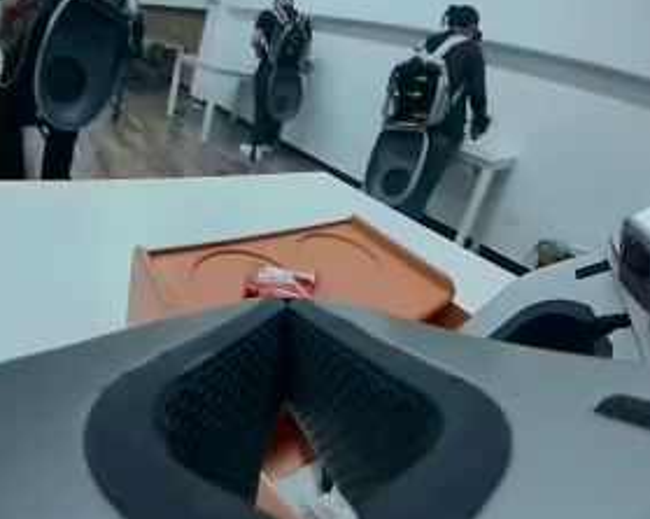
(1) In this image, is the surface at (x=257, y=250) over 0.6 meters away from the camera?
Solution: Nope
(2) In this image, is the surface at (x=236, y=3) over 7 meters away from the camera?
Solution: Nope
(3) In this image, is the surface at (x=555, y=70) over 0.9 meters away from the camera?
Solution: Yep
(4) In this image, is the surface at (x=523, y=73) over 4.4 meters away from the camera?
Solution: Nope
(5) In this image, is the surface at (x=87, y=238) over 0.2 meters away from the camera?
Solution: Yep
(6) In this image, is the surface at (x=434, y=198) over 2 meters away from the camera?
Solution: Yep
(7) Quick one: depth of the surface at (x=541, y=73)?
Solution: The camera is separated from the surface at (x=541, y=73) by 1.90 meters.
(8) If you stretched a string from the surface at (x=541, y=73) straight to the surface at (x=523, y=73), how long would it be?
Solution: As the crow flies, the surface at (x=541, y=73) to the surface at (x=523, y=73) is 0.12 meters.
